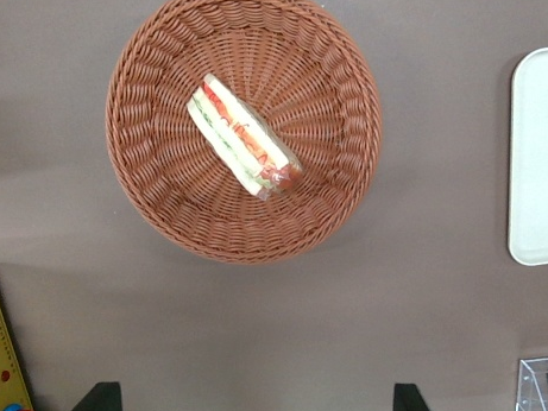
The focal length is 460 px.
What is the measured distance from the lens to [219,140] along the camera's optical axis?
47.6 centimetres

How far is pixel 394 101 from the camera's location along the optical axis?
542mm

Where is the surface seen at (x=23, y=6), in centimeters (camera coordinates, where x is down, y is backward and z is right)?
(-21.3, -52.5, -26.9)

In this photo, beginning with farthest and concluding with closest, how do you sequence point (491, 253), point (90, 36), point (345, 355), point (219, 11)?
point (345, 355), point (491, 253), point (90, 36), point (219, 11)

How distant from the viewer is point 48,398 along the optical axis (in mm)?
651

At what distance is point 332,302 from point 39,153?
15.95 inches

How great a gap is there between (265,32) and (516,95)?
297 millimetres

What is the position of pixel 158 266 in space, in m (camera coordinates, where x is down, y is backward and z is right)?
(0.080, -0.598, -0.148)

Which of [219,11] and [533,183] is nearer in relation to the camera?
[219,11]

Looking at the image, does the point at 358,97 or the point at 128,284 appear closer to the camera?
the point at 358,97

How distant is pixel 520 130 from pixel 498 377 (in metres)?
0.35

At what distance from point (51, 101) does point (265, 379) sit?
0.45m

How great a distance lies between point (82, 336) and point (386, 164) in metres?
0.46

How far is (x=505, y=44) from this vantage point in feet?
1.72

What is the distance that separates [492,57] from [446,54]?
0.177 ft

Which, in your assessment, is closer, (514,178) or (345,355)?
(514,178)

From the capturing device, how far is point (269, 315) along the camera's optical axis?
0.61m

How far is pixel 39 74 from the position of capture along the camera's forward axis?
0.54m

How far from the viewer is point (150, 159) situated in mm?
547

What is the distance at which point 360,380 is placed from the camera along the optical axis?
637mm

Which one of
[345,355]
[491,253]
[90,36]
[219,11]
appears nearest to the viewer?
[219,11]

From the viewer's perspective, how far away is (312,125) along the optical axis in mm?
539

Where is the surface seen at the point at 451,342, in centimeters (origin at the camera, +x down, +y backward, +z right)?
(19.2, -62.0, 24.8)
